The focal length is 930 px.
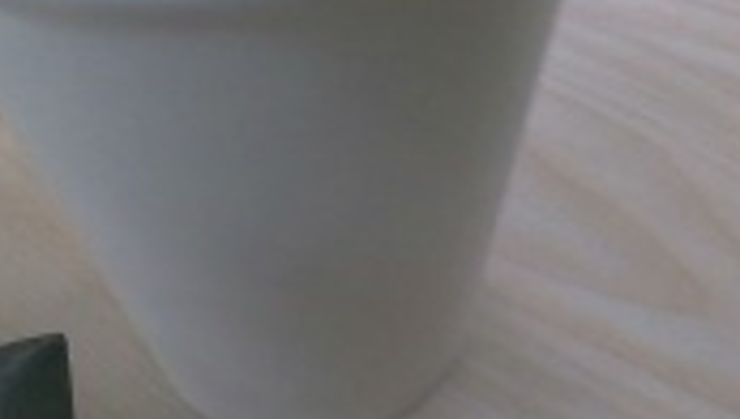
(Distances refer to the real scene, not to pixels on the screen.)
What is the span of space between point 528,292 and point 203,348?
0.062 meters

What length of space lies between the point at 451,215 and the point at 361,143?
2.3cm

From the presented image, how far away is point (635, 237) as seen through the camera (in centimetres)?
16.7

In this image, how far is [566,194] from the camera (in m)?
0.174

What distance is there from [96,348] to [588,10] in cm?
12.4

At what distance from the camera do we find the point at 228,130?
0.281ft

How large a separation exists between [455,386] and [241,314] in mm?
49

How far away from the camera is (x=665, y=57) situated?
0.644ft

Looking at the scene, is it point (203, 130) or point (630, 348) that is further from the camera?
point (630, 348)

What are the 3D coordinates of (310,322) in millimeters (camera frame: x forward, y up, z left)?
(115, -14, 7)

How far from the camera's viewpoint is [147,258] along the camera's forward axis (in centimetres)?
10.6

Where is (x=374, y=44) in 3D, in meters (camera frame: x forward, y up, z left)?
(0.081, 0.014, 0.000)

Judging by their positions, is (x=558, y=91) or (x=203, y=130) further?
(x=558, y=91)

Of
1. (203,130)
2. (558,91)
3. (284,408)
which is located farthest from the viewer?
(558,91)

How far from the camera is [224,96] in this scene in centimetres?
8.2

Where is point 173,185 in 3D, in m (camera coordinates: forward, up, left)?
(0.093, 0.002, 0.020)

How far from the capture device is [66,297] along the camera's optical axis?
16.2 cm

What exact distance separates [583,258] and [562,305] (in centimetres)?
1.1

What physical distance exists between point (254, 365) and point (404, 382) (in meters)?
0.024

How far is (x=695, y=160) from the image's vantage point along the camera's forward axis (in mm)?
178

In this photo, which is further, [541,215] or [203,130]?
[541,215]

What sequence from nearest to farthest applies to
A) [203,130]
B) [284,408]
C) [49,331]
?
1. [203,130]
2. [284,408]
3. [49,331]

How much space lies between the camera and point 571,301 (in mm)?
159
